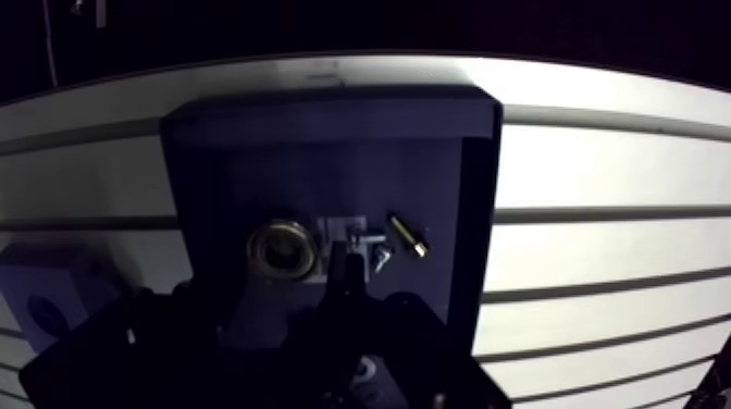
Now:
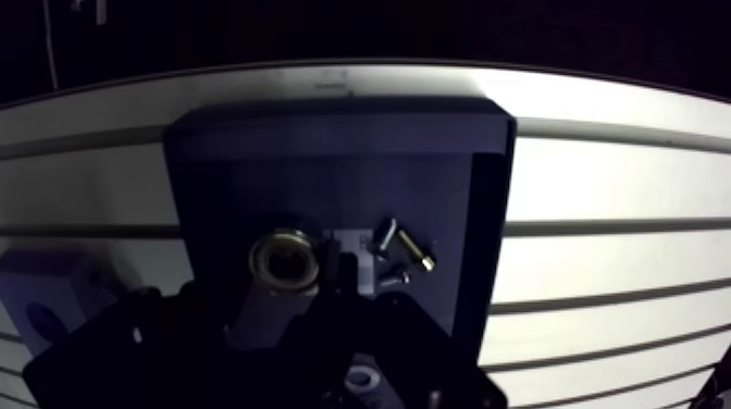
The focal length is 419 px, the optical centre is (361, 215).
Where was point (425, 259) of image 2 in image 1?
[418, 245]
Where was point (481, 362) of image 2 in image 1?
[475, 352]
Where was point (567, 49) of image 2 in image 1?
[554, 38]
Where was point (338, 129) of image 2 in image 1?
[329, 117]
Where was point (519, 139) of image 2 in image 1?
[508, 126]
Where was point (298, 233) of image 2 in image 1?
[295, 224]
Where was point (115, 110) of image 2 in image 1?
[115, 104]
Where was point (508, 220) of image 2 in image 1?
[498, 206]
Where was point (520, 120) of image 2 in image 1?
[508, 106]
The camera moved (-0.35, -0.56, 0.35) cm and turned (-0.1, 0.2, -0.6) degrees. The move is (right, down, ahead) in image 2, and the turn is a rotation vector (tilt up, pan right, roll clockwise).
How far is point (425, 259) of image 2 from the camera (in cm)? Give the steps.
In image 1: (418, 245)
Lens distortion: small
Corrected for the turn = (418, 245) rotated by (0.1, -0.2, 0.6) degrees = (416, 245)
Shift in y = 245 - 259 = -14 px
Pixels from centre = 245 - 215 = 30 px
Depth = (focal length * move down - pixels from centre * move ahead) / shift = (419 * (-0.56) - 30 * 0.35) / (-14) = (-234.64 - 10.5) / (-14) = -245.14 / (-14) = 17.5 cm
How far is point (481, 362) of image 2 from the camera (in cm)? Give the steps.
In image 1: (475, 352)
Lens distortion: too large to triangulate
Depth by eye: about 23.3 cm
